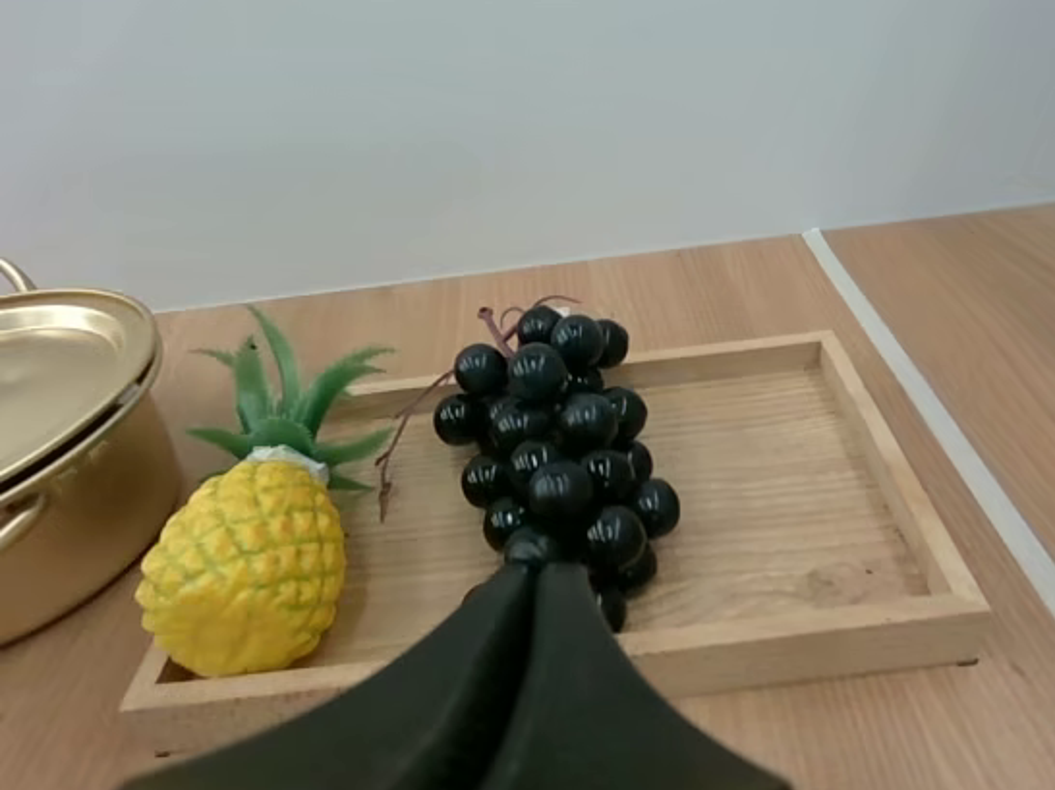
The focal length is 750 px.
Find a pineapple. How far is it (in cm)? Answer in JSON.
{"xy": [242, 572], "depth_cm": 21.2}
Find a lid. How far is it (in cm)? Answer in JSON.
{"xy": [74, 348], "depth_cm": 31.0}
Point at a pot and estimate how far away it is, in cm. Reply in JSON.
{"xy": [87, 460], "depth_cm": 26.5}
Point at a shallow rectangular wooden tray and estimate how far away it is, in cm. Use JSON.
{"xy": [814, 563], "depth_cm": 26.0}
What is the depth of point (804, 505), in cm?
28.3
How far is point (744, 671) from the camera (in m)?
0.228
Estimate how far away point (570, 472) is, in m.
0.235
